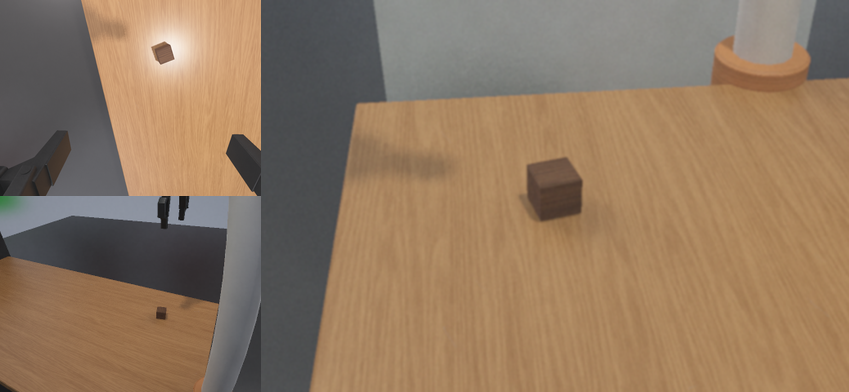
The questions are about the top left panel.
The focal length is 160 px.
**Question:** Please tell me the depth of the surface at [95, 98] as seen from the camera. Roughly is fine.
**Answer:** I'd estimate 1.39 meters.

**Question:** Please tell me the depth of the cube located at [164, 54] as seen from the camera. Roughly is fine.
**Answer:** I'd estimate 0.35 meters.

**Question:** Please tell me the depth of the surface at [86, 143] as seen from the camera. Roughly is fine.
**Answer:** I'd estimate 1.59 meters.

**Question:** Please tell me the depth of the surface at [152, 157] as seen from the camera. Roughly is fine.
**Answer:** I'd estimate 0.51 meters.

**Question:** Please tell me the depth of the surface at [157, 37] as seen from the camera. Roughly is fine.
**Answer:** I'd estimate 0.37 meters.

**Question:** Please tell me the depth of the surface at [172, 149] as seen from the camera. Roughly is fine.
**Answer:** I'd estimate 0.50 meters.

